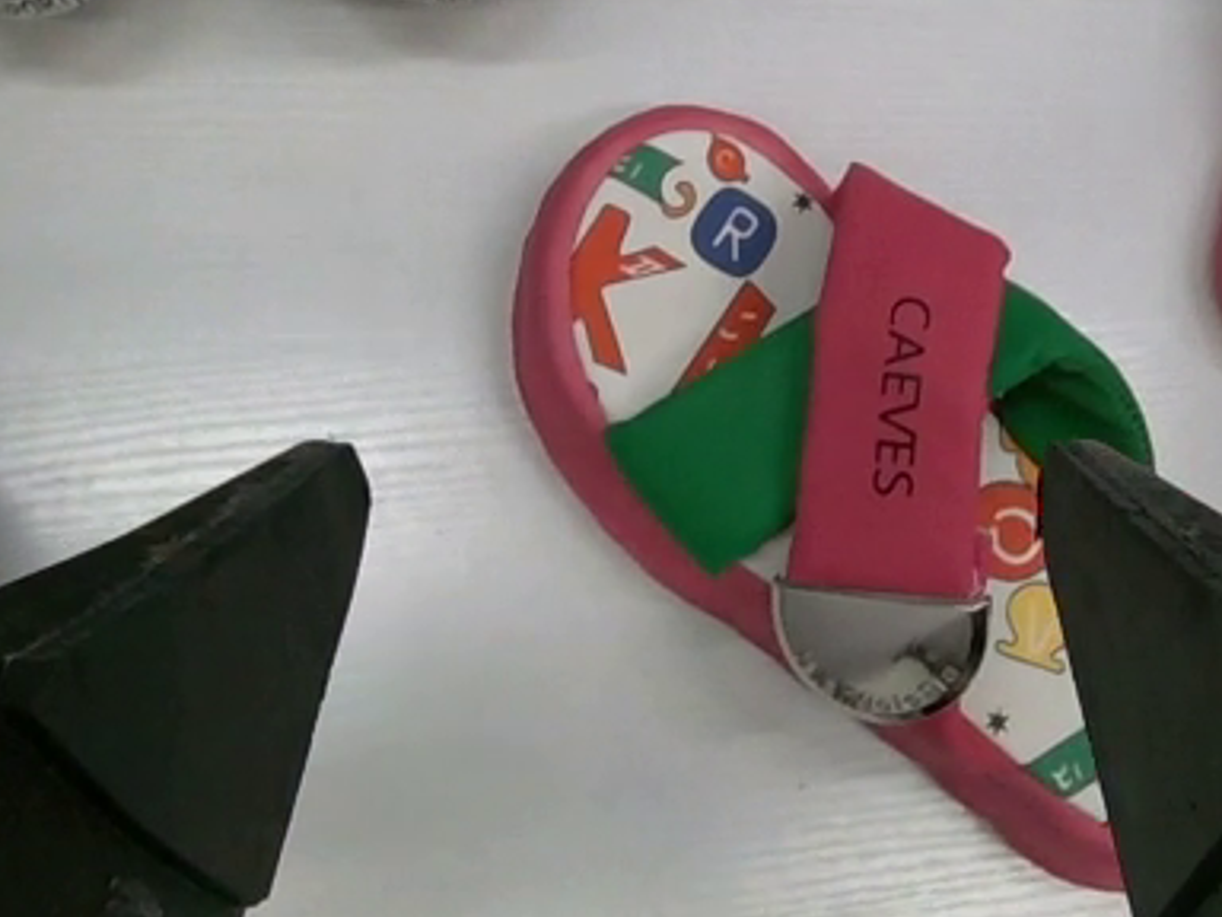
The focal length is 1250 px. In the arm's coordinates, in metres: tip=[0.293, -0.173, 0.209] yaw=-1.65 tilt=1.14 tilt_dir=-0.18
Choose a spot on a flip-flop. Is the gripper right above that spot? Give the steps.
Flip-flop: pixel (790, 383)
Where the gripper would land: (564, 562)
Offset right in the image ≈ 0.048 m
Offset up in the image ≈ 0.040 m
Image right, in the arm's axes = (cos(yaw), sin(yaw)) = (cos(-1.65), sin(-1.65)) = (-0.079, -0.997)
Image up, in the arm's axes = (-sin(yaw), cos(yaw)) = (0.997, -0.079)
Move = offset right × image right + offset up × image up = 0.048 × (-0.079, -0.997) + 0.040 × (0.997, -0.079) = (0.036, -0.051) m
New position = tip + move = (0.293, -0.173) + (0.036, -0.051) = (0.329, -0.224) m
Distance to move = √(0.036² + (-0.051)²) = 0.062 m
Lined up (within 0.02 m)? 0.062 ≥ 0.02, so no
